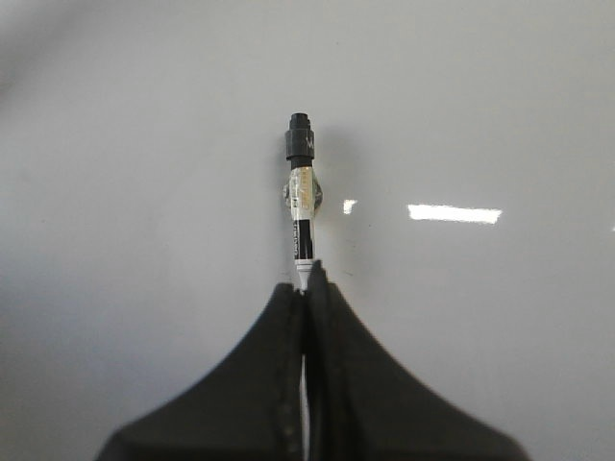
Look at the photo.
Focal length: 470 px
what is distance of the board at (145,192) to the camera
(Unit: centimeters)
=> Around 36.6 centimeters.
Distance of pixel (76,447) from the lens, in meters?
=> It's about 0.353 meters away.
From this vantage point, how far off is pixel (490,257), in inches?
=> The depth is 14.2 inches.
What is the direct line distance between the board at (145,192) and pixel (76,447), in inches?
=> Roughly 7.7 inches.
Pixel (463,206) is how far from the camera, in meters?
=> About 0.367 meters from the camera.
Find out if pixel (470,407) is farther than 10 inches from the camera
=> Yes
